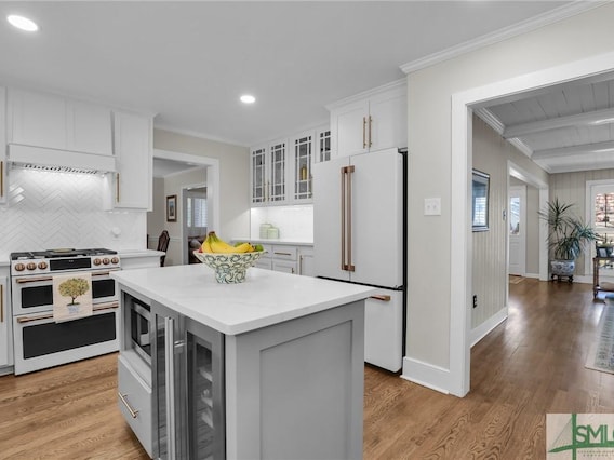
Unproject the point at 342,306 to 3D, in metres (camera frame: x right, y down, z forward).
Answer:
(0.14, 0.29, 1.30)

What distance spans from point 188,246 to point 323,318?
6.66 m

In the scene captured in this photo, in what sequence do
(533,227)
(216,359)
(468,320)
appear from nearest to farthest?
1. (216,359)
2. (468,320)
3. (533,227)

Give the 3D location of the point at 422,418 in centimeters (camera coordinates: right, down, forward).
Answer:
(72, 118, 212)

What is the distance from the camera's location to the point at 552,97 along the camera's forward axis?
3.18 metres

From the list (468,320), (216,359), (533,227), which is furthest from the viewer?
(533,227)

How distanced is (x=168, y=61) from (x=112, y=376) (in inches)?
98.5

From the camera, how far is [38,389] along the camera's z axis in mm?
2519

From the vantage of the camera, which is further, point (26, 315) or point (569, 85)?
point (26, 315)

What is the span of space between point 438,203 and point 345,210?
795 mm

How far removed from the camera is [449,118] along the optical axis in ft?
7.93

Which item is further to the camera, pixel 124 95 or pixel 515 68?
pixel 124 95

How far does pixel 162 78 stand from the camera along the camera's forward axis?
2.88 meters

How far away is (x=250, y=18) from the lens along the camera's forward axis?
6.75 feet

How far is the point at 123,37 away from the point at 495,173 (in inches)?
153

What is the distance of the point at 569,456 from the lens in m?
1.78

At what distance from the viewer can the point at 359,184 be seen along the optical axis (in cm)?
289

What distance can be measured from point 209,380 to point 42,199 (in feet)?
10.7

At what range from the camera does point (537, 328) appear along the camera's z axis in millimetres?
3893

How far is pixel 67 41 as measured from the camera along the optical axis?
2311 millimetres

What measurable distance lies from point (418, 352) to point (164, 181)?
735 centimetres

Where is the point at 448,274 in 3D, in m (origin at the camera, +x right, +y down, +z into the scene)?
(1.02, 0.32, 2.42)
